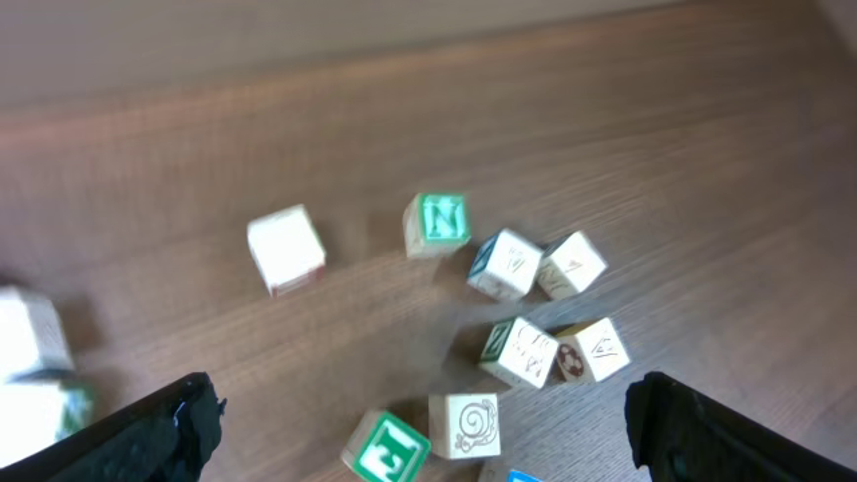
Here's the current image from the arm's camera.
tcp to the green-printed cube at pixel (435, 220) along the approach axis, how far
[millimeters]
Roughly 162 mm.
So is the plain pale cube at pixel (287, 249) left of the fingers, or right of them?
Left.
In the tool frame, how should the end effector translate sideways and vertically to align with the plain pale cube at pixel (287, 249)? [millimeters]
Left by 72 mm, down by 29 mm.
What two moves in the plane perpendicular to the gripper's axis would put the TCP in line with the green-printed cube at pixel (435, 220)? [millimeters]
Right by 4 mm, down by 28 mm.
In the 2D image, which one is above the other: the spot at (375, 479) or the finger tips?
The finger tips.
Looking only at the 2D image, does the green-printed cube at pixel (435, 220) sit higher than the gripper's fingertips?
Yes.
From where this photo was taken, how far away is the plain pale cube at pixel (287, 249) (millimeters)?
Roughly 222 mm.
